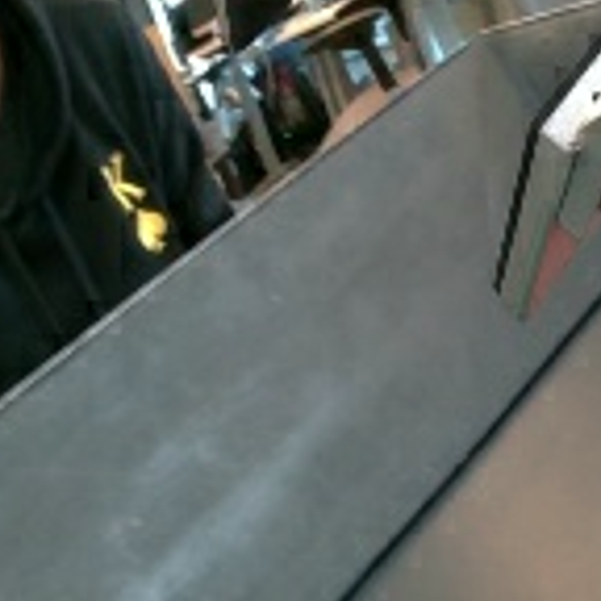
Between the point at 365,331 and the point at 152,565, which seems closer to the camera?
the point at 152,565

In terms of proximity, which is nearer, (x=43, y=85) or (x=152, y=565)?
(x=152, y=565)

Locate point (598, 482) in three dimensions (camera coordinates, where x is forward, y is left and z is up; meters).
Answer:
(0.360, -0.169, -0.077)

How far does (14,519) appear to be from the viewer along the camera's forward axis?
1.307 ft

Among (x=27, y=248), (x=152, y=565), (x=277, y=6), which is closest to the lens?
(x=277, y=6)

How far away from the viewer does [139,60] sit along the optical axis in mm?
734

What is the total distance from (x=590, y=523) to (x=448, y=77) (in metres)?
0.325

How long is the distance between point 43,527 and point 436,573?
231 mm

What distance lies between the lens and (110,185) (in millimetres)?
700

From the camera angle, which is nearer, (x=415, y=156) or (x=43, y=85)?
(x=415, y=156)

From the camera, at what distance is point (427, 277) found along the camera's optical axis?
1.566ft

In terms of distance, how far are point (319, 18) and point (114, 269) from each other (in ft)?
7.497

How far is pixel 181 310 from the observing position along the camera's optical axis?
45.6cm

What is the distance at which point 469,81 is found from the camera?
56.1 centimetres

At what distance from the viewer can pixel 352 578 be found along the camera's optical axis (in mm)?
391

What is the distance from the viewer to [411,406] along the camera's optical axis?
17.15 inches

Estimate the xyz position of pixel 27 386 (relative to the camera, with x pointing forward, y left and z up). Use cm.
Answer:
(43.0, 17.5, -4.1)

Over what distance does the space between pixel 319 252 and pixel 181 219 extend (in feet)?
1.179

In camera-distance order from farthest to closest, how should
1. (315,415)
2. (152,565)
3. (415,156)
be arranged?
(415,156) → (315,415) → (152,565)

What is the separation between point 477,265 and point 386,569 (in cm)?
18.8

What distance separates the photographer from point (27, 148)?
0.654m

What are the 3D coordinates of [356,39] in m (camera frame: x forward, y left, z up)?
(1.931, -0.170, 0.590)

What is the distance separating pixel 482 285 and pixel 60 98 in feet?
1.417
